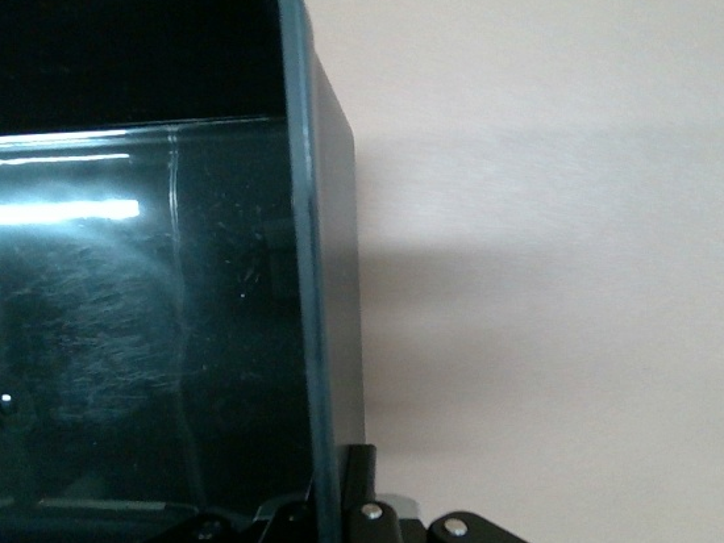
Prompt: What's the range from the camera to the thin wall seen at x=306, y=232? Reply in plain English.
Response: From the viewpoint of this photo, the thin wall seen at x=306, y=232 is 0.092 m away.

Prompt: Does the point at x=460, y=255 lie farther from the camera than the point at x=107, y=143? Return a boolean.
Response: true

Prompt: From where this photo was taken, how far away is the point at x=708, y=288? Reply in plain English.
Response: The camera sees the point at x=708, y=288 at a depth of 0.240 m.

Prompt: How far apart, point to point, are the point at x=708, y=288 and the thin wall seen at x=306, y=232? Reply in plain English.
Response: The thin wall seen at x=306, y=232 lies at a distance from the point at x=708, y=288 of about 0.233 m.

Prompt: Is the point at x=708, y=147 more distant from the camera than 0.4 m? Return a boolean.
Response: false

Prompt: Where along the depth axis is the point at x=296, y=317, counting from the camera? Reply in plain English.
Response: The point at x=296, y=317 sits 0.216 m from the camera.

